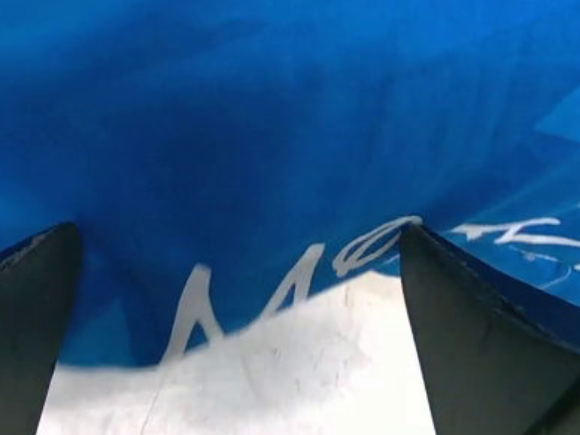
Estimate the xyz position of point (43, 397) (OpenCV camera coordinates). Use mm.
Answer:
(-53, 39, 128)

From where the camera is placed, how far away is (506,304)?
0.095 meters

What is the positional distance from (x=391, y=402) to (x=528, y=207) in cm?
14.2

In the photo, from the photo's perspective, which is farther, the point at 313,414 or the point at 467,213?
the point at 313,414

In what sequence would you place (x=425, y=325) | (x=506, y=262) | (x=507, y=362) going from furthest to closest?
1. (x=506, y=262)
2. (x=425, y=325)
3. (x=507, y=362)

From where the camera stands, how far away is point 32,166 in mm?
142

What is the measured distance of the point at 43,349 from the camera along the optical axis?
126 mm

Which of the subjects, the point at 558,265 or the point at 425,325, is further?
the point at 558,265

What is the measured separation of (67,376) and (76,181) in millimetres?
107

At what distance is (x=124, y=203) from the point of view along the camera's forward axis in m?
0.146

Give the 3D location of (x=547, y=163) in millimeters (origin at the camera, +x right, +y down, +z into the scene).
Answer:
(60, -13, 139)

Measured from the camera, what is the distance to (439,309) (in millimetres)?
122

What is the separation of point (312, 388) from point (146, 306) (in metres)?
0.113

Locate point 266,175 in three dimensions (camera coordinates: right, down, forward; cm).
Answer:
(-0.6, -1.0, 14.1)

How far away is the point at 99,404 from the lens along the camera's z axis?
0.737ft

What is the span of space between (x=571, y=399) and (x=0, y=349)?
91mm

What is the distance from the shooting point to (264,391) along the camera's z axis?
0.808 feet

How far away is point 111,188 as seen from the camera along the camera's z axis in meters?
0.144

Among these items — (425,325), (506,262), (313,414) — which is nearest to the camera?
(425,325)

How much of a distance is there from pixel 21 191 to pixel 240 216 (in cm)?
5.6

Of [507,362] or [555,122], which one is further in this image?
[555,122]

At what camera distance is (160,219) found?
0.148m

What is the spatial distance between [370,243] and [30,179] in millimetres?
88
